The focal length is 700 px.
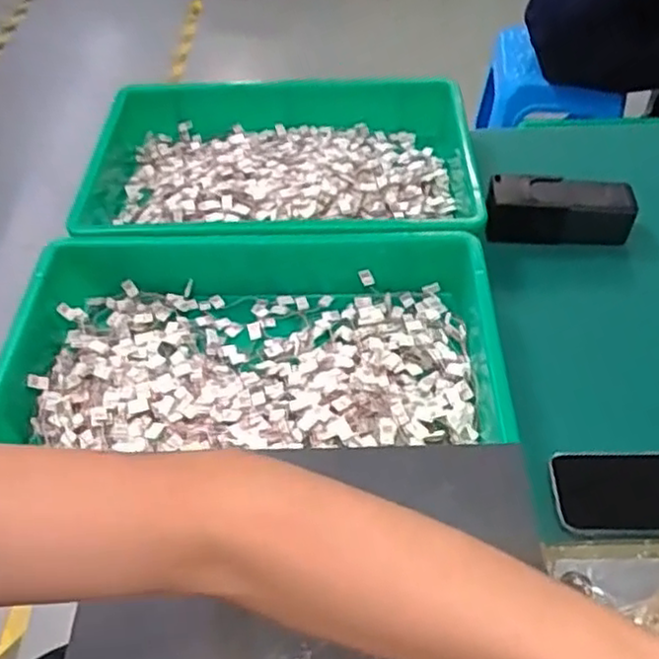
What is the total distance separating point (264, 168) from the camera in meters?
0.832

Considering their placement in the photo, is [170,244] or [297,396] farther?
[170,244]

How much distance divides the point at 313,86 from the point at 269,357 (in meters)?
0.368

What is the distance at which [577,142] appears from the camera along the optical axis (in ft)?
3.035

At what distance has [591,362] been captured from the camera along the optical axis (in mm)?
681

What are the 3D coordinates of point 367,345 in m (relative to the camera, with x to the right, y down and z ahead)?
(0.037, 0.016, 0.684)

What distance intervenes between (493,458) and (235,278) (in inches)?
13.71

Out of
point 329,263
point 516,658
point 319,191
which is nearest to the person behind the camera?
point 516,658

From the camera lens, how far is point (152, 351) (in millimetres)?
691

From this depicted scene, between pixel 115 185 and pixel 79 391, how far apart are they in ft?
1.080

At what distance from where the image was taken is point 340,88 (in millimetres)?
858

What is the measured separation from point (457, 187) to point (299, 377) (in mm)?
337

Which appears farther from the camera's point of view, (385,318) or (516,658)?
(385,318)

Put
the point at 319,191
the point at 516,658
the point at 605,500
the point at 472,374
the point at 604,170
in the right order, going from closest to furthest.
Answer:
the point at 516,658
the point at 605,500
the point at 472,374
the point at 319,191
the point at 604,170

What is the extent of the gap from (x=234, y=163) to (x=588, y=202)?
1.345 ft

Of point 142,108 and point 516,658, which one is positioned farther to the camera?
point 142,108

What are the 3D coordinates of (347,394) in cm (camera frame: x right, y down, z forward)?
(1.6, 5.8, 63.0)

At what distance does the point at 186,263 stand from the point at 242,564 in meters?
0.472

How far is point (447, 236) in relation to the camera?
0.713 m

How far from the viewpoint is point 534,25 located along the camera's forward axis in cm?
163.9

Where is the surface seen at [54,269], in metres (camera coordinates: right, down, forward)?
(-0.281, -0.061, 0.717)

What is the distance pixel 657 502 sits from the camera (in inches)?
22.56

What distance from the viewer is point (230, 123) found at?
91.1 centimetres
